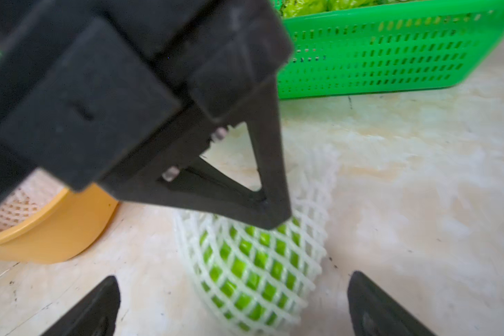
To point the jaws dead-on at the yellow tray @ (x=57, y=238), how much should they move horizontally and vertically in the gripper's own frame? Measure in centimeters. To line the gripper up with the yellow tray @ (x=57, y=238) in its own frame, it should move 12.6 centimeters left and 3.6 centimeters down.
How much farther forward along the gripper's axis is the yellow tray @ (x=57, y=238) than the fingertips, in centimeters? 6.3 centimeters from the fingertips.
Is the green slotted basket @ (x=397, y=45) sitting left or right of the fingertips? Right, no doubt.
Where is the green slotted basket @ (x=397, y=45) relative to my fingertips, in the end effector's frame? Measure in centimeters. Using the gripper's own axes, the move from the fingertips to the green slotted basket @ (x=397, y=45) is 15.7 centimeters right, 7.9 centimeters up and 17.8 centimeters forward.
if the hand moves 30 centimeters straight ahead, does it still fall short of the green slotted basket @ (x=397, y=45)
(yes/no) No.
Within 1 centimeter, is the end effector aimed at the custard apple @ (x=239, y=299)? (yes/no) No.
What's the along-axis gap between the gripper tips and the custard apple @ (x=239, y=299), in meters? It's 0.014 meters.
